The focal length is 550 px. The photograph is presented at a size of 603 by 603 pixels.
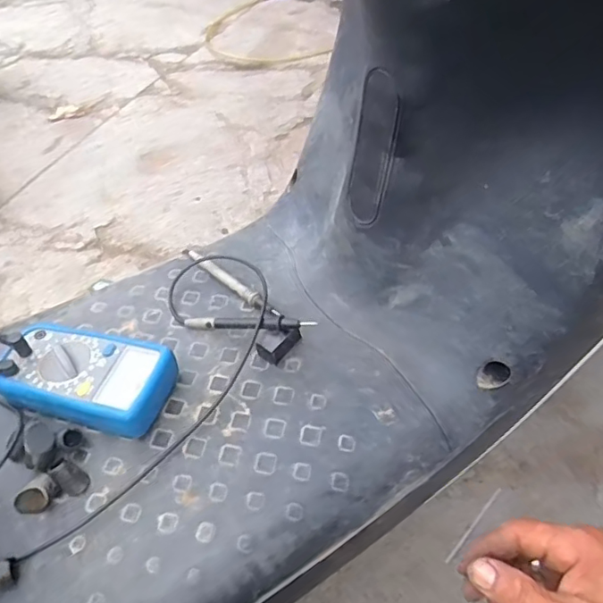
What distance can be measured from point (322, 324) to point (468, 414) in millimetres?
138

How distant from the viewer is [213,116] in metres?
1.283

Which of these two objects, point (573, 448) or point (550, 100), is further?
point (573, 448)

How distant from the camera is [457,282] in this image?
1.364 feet

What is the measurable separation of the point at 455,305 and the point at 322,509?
7.09 inches

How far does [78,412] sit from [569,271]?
36.1 centimetres

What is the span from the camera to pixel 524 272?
379mm

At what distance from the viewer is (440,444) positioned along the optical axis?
42.3 centimetres

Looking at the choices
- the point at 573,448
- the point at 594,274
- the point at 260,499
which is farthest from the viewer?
the point at 573,448

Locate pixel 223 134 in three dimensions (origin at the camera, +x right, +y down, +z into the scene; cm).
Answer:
(-17.6, -37.8, 124.2)

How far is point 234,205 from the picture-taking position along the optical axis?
43.32 inches

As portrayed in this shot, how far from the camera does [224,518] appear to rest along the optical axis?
0.386 m

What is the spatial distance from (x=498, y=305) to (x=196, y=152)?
94.9 cm

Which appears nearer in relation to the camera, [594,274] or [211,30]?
[594,274]

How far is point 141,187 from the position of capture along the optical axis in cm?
114.1

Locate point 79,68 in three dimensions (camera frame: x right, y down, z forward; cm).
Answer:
(-57.9, -61.0, 144.1)

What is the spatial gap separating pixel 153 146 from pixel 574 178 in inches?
41.18

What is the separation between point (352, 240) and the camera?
458mm

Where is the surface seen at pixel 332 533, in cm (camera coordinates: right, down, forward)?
(2.2, 16.4, 39.2)

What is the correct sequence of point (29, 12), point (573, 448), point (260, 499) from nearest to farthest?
point (260, 499) < point (573, 448) < point (29, 12)

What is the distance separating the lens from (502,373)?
1.361 feet

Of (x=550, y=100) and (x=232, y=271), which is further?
(x=232, y=271)

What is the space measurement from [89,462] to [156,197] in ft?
2.604
